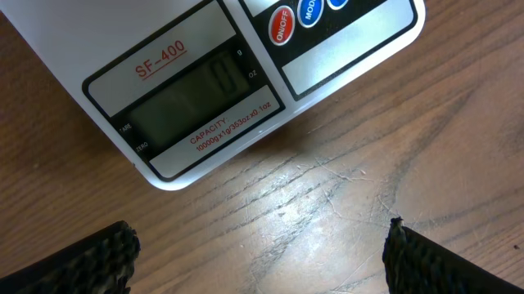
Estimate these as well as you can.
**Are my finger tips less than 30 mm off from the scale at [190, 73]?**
no

